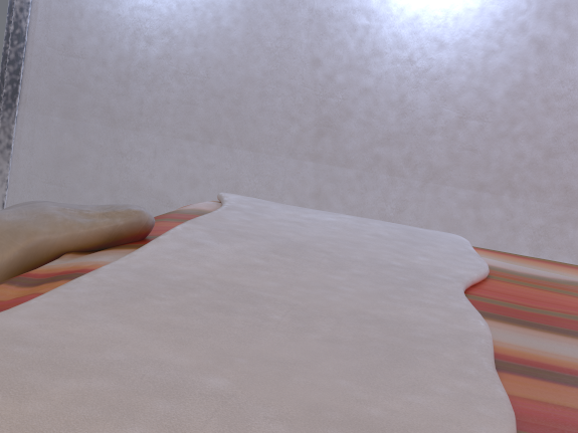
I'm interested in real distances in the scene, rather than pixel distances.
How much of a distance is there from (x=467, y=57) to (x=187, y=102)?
1.01 meters

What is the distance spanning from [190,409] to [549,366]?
1.73 feet

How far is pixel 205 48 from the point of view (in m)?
3.23

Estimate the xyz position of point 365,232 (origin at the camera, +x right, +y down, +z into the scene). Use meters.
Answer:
(0.14, 0.03, 1.65)

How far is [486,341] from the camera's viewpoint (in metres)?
1.07

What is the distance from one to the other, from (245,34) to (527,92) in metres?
0.99

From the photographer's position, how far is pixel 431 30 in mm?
3100

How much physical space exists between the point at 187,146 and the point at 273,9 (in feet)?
1.94

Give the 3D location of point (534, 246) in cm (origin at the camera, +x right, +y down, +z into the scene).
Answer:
(83, 10, 314)

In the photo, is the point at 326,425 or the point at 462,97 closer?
the point at 326,425

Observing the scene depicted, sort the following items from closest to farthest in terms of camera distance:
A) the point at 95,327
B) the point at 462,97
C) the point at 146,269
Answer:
the point at 95,327
the point at 146,269
the point at 462,97

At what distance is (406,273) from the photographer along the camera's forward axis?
1371mm

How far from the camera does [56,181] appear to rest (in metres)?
3.39

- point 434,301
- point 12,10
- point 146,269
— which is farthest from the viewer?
point 12,10

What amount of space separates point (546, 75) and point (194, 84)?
4.01 ft

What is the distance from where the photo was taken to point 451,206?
317cm

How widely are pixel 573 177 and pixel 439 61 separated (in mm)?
589

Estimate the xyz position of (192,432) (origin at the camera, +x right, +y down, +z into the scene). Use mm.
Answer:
(-71, 158, 657)

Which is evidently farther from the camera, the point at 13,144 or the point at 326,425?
the point at 13,144

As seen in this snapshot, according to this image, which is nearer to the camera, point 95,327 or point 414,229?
point 95,327

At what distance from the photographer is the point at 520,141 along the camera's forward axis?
3.10 m

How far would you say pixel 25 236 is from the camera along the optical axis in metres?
1.30

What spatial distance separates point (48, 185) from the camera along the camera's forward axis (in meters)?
3.40
